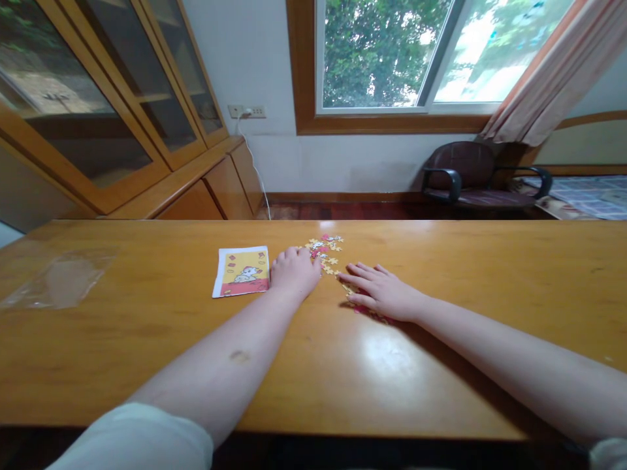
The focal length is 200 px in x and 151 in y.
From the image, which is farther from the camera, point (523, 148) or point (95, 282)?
point (523, 148)

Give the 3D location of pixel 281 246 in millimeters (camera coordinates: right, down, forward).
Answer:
(-79, 37, 494)

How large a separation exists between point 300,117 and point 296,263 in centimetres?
150.7

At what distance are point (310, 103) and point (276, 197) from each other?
0.948 m

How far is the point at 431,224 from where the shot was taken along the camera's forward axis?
568 millimetres

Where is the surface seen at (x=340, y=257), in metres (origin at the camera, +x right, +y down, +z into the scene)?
(0.062, 0.068, 0.469)

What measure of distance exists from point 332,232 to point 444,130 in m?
1.633

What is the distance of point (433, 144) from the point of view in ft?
5.100

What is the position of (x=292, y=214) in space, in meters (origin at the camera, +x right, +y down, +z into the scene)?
(-0.191, -0.247, 1.846)

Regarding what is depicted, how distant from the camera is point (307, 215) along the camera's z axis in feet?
6.214

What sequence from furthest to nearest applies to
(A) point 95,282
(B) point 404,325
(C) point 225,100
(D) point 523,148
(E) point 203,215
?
(D) point 523,148, (C) point 225,100, (E) point 203,215, (A) point 95,282, (B) point 404,325

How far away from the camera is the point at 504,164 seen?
4.943 ft

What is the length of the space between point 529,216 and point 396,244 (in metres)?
1.715

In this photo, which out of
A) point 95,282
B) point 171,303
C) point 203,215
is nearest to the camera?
point 171,303

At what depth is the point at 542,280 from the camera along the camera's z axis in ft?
1.415

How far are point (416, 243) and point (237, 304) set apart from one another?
439mm

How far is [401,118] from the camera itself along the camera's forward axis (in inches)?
54.54

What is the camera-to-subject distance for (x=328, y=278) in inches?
16.55

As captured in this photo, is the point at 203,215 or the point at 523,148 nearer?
the point at 203,215

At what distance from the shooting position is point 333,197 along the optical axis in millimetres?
1914

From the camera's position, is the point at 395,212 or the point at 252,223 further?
the point at 395,212

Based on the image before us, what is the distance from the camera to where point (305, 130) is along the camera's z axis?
4.788ft

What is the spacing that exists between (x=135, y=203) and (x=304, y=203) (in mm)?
1354
